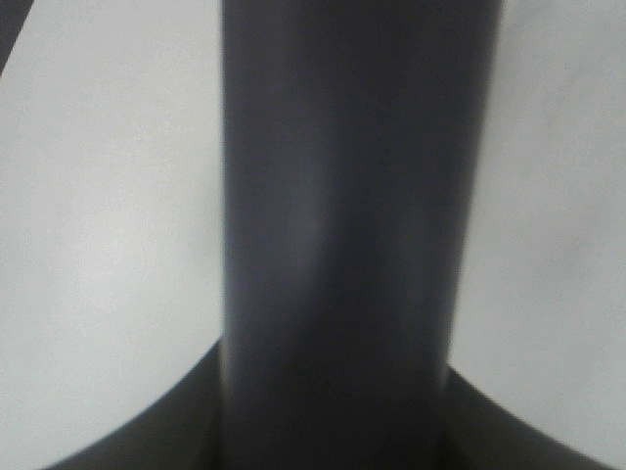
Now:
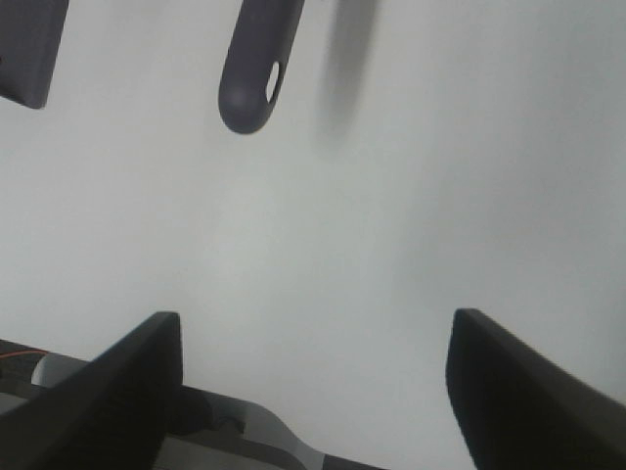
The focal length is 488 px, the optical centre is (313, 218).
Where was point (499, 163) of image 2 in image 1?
out of view
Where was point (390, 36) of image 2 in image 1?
out of view
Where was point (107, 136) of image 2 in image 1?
[130, 334]
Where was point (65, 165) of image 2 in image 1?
[43, 369]
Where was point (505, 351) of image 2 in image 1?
on the gripper
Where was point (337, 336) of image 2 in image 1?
out of view
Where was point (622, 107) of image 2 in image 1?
out of view
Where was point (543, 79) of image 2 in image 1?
out of view
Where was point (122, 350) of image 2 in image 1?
on the gripper
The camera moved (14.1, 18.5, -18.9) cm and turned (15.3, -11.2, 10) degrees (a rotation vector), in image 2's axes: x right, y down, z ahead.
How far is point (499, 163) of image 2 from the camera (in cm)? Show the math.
Match in image 1: out of view, so can't triangulate
Depth by eye ≈ 36.4 cm
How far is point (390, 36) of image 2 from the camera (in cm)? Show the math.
Match in image 1: out of view, so can't triangulate
Depth by eye ≈ 37.2 cm
